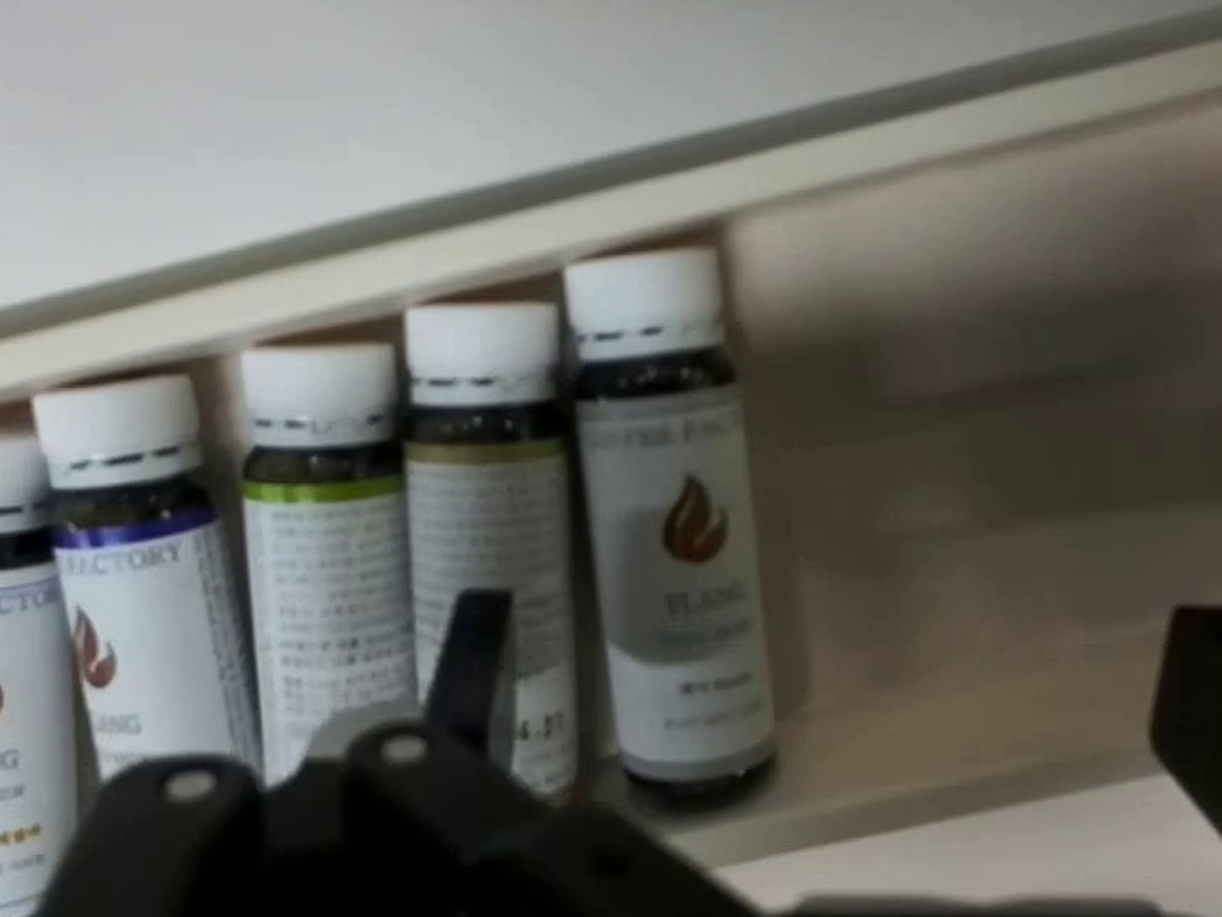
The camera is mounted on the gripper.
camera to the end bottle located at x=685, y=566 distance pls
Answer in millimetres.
172 millimetres

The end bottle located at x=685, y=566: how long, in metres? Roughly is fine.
0.08 metres

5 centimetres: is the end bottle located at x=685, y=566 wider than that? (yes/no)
no

